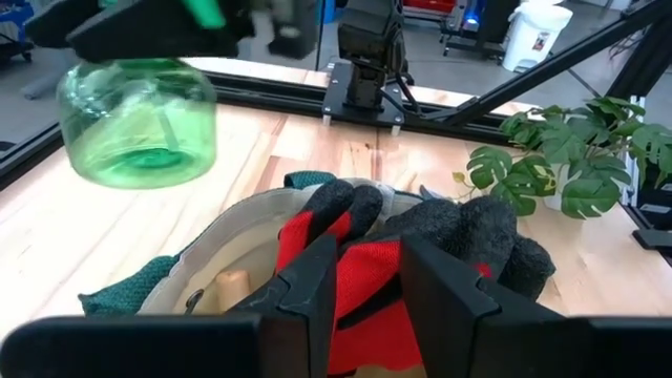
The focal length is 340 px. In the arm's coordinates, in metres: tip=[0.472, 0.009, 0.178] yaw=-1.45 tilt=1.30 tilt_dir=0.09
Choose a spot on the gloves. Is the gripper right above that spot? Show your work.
Gloves: at (366, 267)
Going straight down, the gripper lands at: (364, 275)
Error right in the picture ≈ 0.000 m
Error up in the picture ≈ 0.002 m
Picture right, in the arm's axes = (cos(yaw), sin(yaw)) = (cos(-1.45), sin(-1.45)) = (0.121, -0.993)
Picture up, in the arm's axes = (-sin(yaw), cos(yaw)) = (0.993, 0.121)
Move = error right * picture right + error up * picture up = 0.000 * (0.121, -0.993) + 0.002 * (0.993, 0.121) = (0.002, 0.000) m
New position = tip + move = (0.472, 0.009) + (0.002, 0.000) = (0.474, 0.009) m
Distance to move = sqrt(0.002^2 + 0.000^2) = 0.002 m
Lined up (within 0.02 m)? 0.002 < 0.02, so yes
